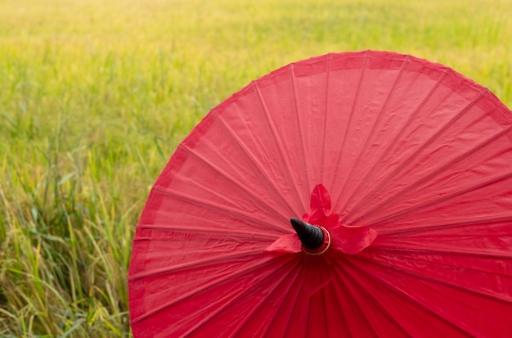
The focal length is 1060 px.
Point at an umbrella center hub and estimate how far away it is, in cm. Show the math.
Pixel: (312, 236)
Edge pixels: (290, 218), (326, 250)
Span in the image = √((326 - 290)² + (250 - 218)²) = 48 px
Physical span ≈ 9.0 cm
Distance = focal length × physical span / span in the image = 1060 × 9.0 / 48 = 198.8 cm
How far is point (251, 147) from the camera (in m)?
2.384
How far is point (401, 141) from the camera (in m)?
2.260
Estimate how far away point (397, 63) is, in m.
2.449
